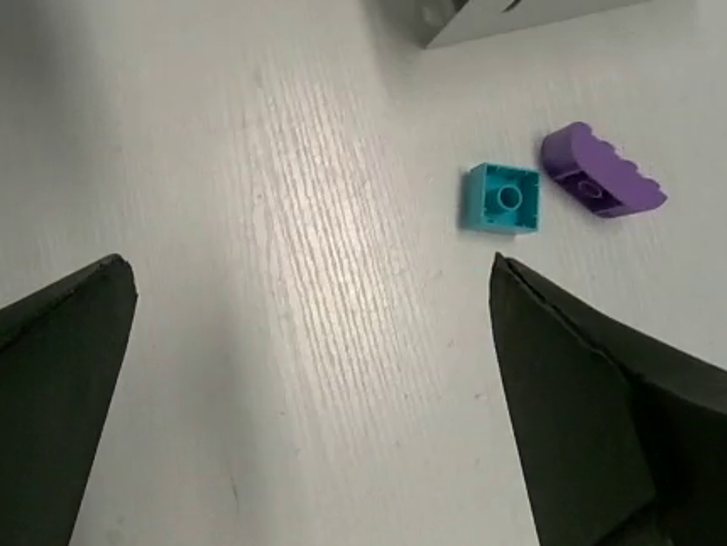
Suppose someone pokes the purple lego @ (580, 163) so it slides left in the picture; does it go away from the centre or toward the centre of the frame?
toward the centre
If the gripper swept sideways toward the small teal square plastic brick @ (501, 202), which of its sides, left or right, would the gripper reach first, as seen from the camera?
left
The purple lego @ (580, 163) sits toward which compass direction, east or west, if this photo was taken with the camera level and looking south?
west
